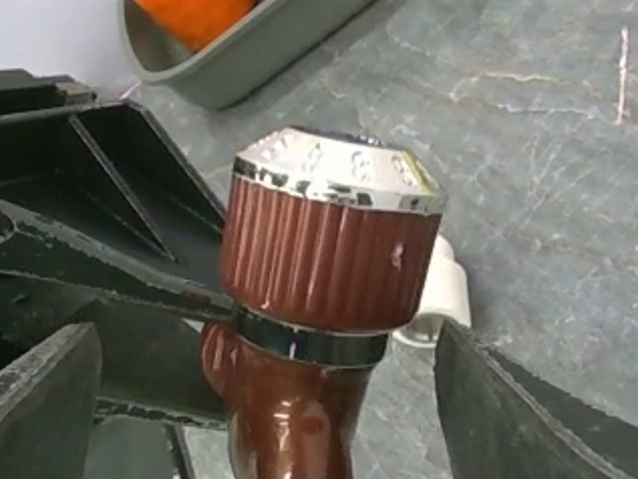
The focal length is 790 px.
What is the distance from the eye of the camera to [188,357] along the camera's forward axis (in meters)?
0.189

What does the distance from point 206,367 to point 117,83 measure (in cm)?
67.8

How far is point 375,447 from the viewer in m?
0.377

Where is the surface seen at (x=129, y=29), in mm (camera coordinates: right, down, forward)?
(-160, -178, 656)

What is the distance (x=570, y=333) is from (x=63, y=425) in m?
0.278

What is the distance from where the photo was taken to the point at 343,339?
0.426 feet

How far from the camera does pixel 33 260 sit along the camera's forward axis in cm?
16.3

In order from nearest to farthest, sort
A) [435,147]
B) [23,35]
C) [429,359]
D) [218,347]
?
1. [218,347]
2. [429,359]
3. [435,147]
4. [23,35]

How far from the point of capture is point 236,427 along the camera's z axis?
0.457 ft

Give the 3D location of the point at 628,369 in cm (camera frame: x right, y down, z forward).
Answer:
(12.8, 5.4, 33.1)

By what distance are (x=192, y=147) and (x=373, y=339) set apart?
1.635 ft

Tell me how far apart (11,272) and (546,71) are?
359 millimetres

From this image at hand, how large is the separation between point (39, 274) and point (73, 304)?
1.5cm

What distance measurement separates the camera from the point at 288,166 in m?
0.126

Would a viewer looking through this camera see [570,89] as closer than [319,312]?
No

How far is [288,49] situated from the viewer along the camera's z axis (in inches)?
22.70

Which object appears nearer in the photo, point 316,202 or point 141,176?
point 316,202

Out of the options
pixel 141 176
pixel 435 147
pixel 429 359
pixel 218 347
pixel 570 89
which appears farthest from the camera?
pixel 435 147

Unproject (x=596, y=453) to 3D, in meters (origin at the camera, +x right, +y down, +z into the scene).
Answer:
(0.030, 0.024, 0.088)

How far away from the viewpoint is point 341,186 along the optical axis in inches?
4.82

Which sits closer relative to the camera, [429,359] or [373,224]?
[373,224]

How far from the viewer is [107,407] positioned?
0.629 feet

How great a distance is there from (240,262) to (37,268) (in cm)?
5.6
